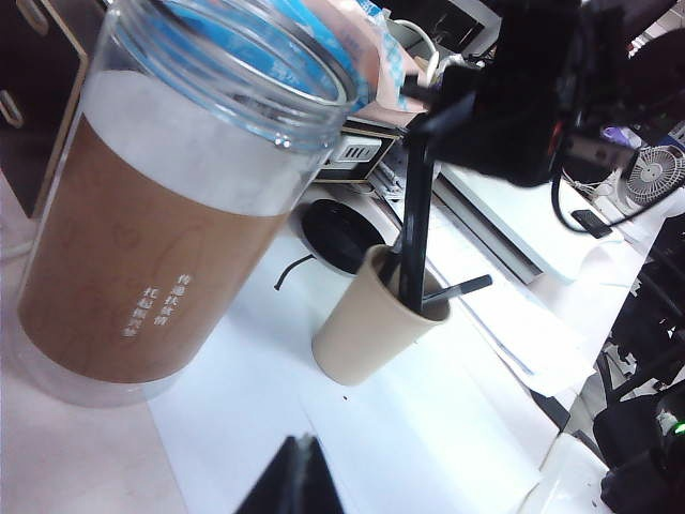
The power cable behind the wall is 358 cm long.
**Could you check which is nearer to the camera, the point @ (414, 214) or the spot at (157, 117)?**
The spot at (157, 117)

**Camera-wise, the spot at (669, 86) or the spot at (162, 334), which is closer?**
The spot at (162, 334)

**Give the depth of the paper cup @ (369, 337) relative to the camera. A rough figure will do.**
Around 34 cm

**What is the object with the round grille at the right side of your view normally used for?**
Blowing air to cool

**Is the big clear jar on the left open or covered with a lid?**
The jar is open, with no lid on it.

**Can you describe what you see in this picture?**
A large clear jar with a brown label stands on a white table near a tan cup holding dark objects, with a black robot arm, a small fan and assorted clutter behind them.

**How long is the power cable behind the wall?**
The power cable behind the wall is 358 cm long.

